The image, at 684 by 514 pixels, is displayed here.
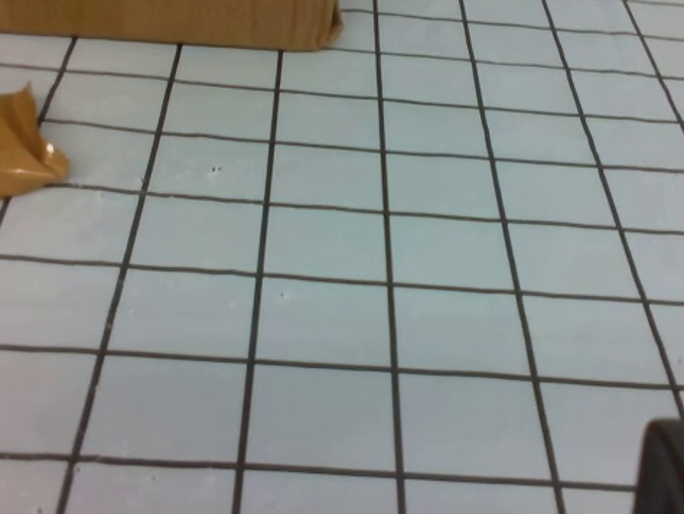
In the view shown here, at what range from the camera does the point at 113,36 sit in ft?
1.37

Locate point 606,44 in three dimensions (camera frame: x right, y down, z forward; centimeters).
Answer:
(14.3, -11.5, 47.1)

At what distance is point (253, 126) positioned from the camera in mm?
385

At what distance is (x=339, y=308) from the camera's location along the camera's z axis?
1.037 ft

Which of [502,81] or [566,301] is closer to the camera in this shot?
[566,301]

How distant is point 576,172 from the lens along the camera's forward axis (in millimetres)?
388

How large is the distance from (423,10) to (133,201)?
0.21 meters

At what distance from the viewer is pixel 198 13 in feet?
1.34

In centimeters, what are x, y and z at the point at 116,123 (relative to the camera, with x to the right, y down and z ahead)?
(-9.6, -5.7, 37.6)

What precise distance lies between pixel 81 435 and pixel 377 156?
6.93 inches

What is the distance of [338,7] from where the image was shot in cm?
43.9

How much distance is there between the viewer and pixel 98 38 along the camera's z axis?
0.42 metres

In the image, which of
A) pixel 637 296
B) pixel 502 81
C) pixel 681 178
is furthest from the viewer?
pixel 502 81

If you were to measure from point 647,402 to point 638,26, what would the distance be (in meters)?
0.27

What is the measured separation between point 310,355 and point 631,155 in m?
0.19

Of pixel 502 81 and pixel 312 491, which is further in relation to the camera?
pixel 502 81

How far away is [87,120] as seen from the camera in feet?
1.23

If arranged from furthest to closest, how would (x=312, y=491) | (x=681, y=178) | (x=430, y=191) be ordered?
(x=681, y=178), (x=430, y=191), (x=312, y=491)

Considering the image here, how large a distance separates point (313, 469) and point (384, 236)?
0.358 ft

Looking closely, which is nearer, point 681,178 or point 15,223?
point 15,223

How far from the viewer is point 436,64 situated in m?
0.44

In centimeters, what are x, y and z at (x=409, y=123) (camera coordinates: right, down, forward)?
(3.1, -6.1, 40.0)

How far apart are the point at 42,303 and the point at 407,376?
12.7 cm
